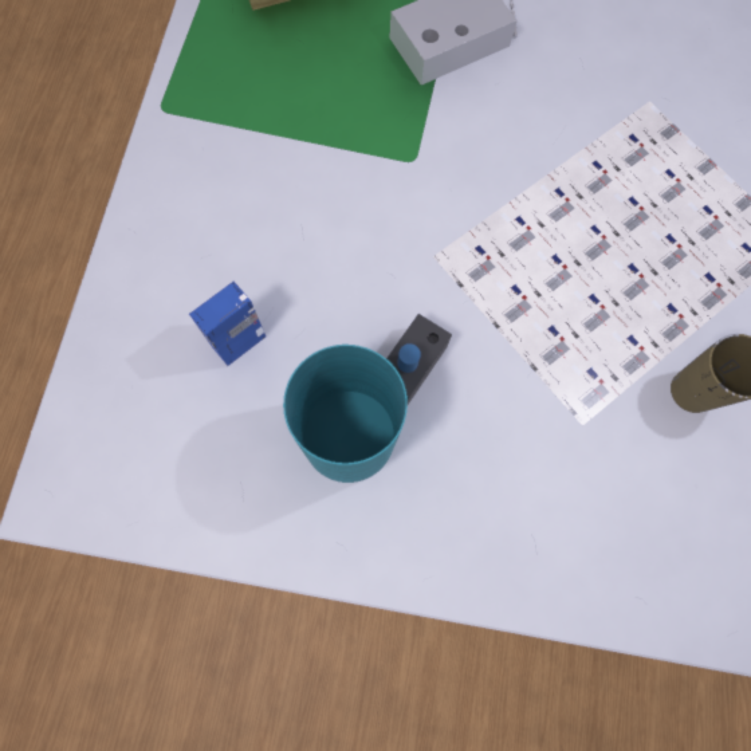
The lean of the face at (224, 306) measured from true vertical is 90°.
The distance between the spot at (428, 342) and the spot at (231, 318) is 0.167 m.
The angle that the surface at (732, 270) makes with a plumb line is 90°.
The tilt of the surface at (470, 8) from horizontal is 0°.
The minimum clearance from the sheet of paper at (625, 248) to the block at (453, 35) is 0.142 m.
